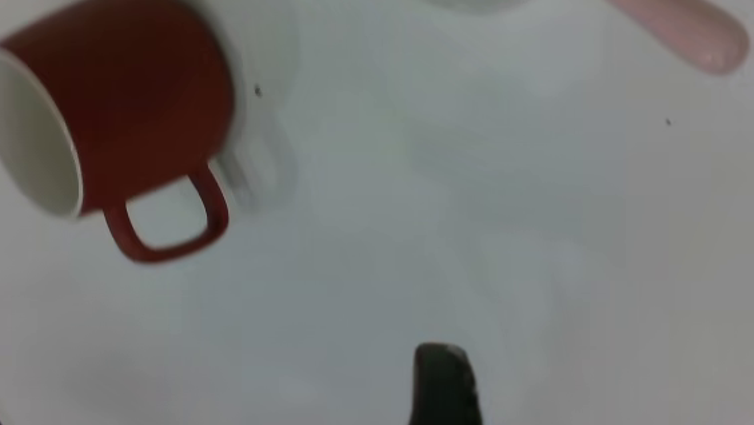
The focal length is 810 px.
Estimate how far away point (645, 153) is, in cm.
26.3
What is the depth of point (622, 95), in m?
0.26
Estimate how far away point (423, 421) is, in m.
0.10
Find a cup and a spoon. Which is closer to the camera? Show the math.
Cup: pixel (106, 100), depth ≈ 32.9 cm
Spoon: pixel (687, 23), depth ≈ 19.2 cm
Compare the depths: 19.2 < 32.9
Closer to the camera: spoon
